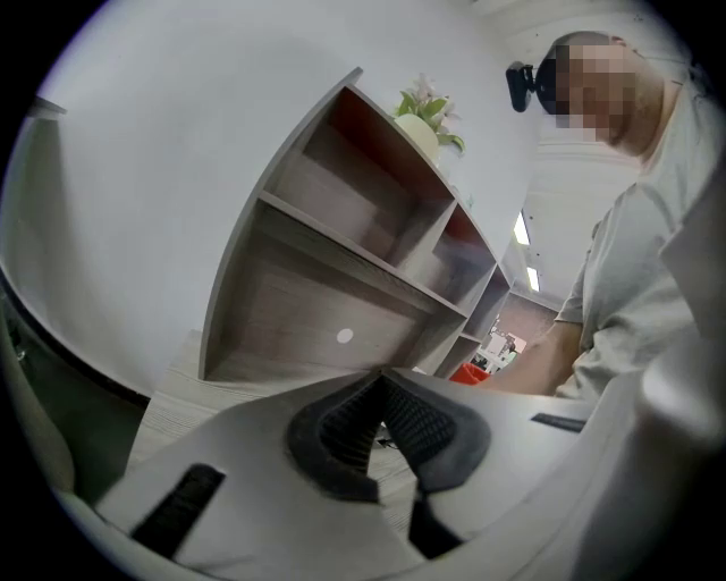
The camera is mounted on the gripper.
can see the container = true
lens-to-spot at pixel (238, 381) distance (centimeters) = 26.5
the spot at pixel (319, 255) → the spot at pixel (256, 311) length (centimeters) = 18.5
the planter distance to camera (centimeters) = 28.5
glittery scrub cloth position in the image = glittery scrub cloth not visible
